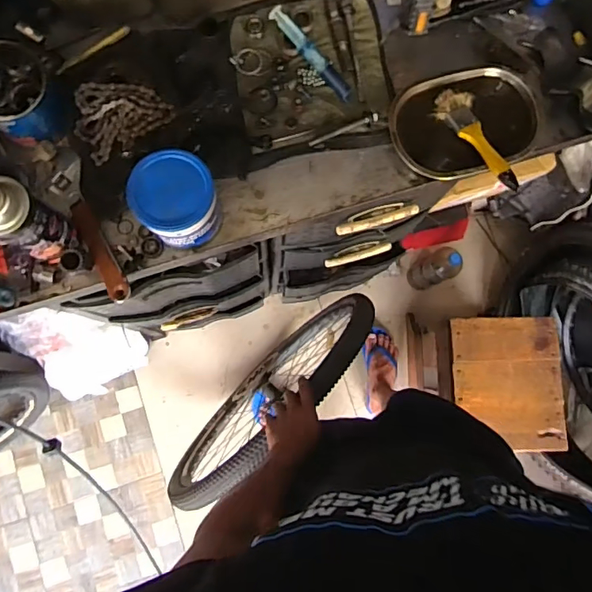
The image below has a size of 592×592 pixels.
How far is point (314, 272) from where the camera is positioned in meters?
1.170

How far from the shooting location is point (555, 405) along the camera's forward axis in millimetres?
1122

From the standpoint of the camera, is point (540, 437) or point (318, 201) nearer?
point (318, 201)

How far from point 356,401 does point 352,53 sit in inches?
40.83

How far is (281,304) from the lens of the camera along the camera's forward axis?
5.072 ft

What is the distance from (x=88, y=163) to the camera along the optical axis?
68.0cm

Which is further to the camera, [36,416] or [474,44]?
[36,416]

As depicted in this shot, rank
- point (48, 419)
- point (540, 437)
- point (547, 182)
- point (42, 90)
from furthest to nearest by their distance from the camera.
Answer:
1. point (48, 419)
2. point (547, 182)
3. point (540, 437)
4. point (42, 90)

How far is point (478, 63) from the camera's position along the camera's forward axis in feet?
2.399

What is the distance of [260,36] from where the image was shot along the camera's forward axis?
2.355 ft

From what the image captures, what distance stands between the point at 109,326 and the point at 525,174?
1.076m

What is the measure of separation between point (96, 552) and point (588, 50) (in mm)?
1662

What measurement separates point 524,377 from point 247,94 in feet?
2.884

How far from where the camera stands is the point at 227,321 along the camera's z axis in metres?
1.519

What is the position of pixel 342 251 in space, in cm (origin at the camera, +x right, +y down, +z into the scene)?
(9.6, -9.1, 100.9)

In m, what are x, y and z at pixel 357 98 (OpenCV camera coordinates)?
(0.090, -0.291, 0.720)

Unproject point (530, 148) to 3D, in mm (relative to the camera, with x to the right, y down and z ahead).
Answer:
(335, -212, 701)

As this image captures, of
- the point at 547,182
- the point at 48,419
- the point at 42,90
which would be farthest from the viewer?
the point at 48,419

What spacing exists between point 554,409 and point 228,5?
1053 mm

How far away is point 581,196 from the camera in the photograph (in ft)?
4.032

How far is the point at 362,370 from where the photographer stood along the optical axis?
1.506 meters

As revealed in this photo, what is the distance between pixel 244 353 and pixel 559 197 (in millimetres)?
986
